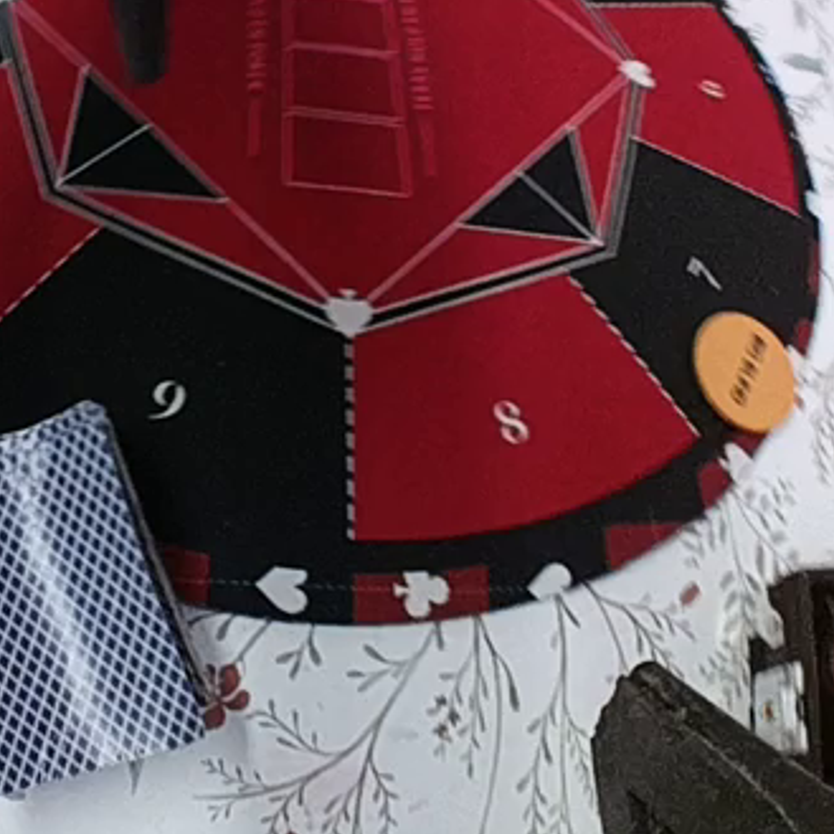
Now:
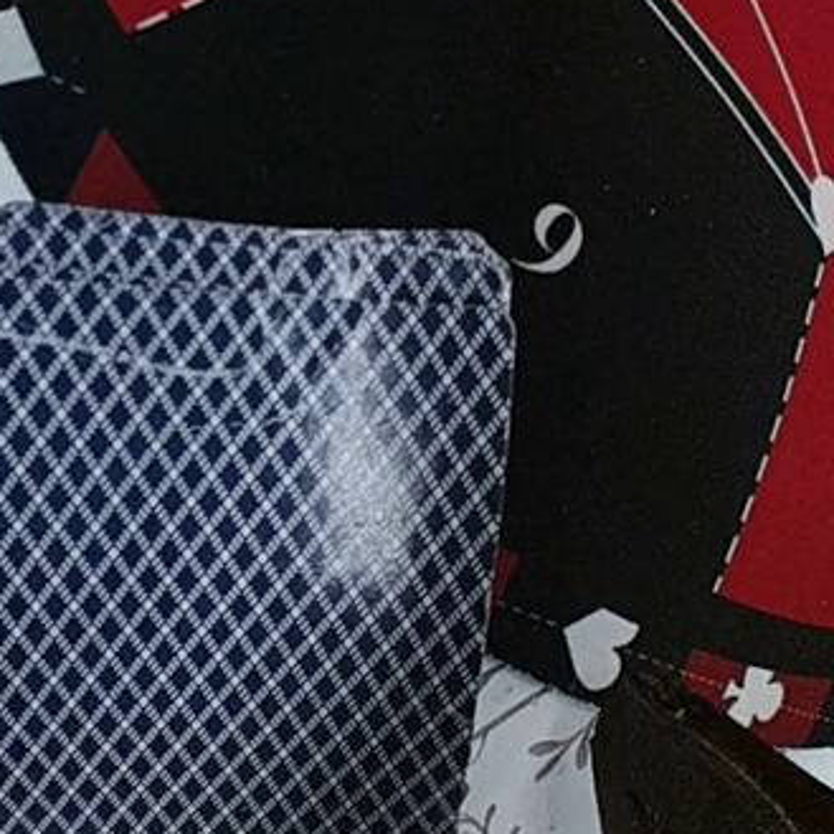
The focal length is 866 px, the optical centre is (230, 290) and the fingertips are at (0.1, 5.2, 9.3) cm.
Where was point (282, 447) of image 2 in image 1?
[20, 520]
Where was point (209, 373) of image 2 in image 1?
out of view
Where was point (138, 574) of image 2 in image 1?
out of view
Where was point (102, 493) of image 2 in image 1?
out of view
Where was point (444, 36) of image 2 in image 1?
[81, 327]
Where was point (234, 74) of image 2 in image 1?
out of view
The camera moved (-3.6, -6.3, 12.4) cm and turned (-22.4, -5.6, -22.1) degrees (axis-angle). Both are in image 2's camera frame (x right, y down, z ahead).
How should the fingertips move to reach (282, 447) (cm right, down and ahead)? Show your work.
In image 1: (20, 520)
Lens distortion: small
Corrected for the turn = (20, 520) rotated by (22.4, 5.6, 22.1) degrees = (104, 105)
Shift in y = 105 - 447 = -342 px
Pixels from centre = 105 - 290 = -185 px
Depth = (focal length * move down - pixels from centre * move ahead) / shift = (866 * (-6.3) - (-185) * 12.4) / (-342) = (-5455.8 - (-2294)) / (-342) = -3161.8 / (-342) = 9.2 cm
Right of the camera = (x - centre x) * depth / focal length = (282 - 230) * 9.2 / 866 = 0.6 cm
Down from the camera = (y - centre y) * depth / focal length = (447 - 290) * 9.2 / 866 = 1.7 cm
Offset = (right, down, depth) - fingertips = (0.6, 1.7, 9.2) - (0.1, 5.2, 9.3) = (0.5, -3.5, -0.1) cm
Would the fingertips close on that exact spot? no
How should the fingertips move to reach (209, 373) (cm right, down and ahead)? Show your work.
In image 1: out of view, so can't triangulate
Depth ~ 9.2 cm
Right of the camera = (x - centre x) * depth / focal length = (209 - 230) * 9.2 / 866 = -0.2 cm
Down from the camera = (y - centre y) * depth / focal length = (373 - 290) * 9.2 / 866 = 0.9 cm
Offset = (right, down, depth) - fingertips = (-0.2, 0.9, 9.2) - (0.1, 5.2, 9.3) = (-0.3, -4.3, -0.1) cm
Would the fingertips close on that exact spot? no
